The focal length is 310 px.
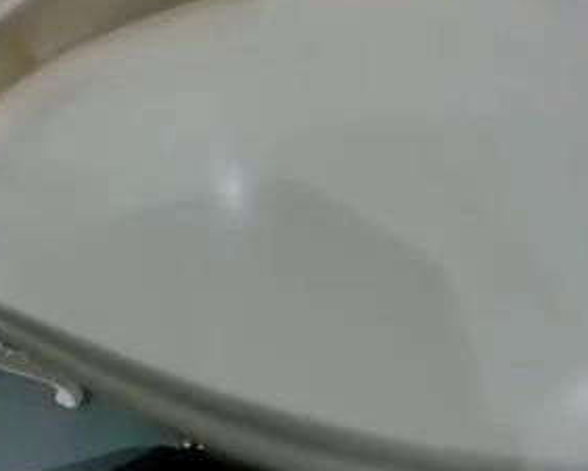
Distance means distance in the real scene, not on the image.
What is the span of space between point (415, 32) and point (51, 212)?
0.163 metres

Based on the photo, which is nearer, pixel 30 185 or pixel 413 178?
pixel 413 178

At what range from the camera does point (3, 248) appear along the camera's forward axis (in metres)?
0.073

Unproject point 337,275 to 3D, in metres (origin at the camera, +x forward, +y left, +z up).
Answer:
(0.057, -0.008, -0.007)

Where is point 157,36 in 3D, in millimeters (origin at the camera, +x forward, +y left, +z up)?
(213, 91, 157)

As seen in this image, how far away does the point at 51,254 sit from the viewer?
68mm

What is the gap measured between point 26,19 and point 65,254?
17.85 inches

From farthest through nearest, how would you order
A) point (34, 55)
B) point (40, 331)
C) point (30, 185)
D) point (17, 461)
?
point (17, 461) → point (34, 55) → point (30, 185) → point (40, 331)

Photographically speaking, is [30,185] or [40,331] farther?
[30,185]

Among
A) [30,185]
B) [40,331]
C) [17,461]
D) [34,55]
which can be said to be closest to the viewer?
[40,331]

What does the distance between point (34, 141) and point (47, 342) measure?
131 mm

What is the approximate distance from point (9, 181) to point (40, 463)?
1.032 metres

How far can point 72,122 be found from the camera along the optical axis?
13.0 cm

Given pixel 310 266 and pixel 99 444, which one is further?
pixel 99 444

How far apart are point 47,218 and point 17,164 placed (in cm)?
6.9

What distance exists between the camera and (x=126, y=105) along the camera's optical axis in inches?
5.09

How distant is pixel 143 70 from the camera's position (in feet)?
0.532

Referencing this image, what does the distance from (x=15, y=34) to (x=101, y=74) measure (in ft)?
1.031

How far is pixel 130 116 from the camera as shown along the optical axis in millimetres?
120

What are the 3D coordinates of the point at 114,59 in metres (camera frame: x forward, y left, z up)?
(0.200, 0.122, 0.138)

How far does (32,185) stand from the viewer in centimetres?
9.5

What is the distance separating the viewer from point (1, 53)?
0.303 meters

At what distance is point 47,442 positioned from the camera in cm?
61.7
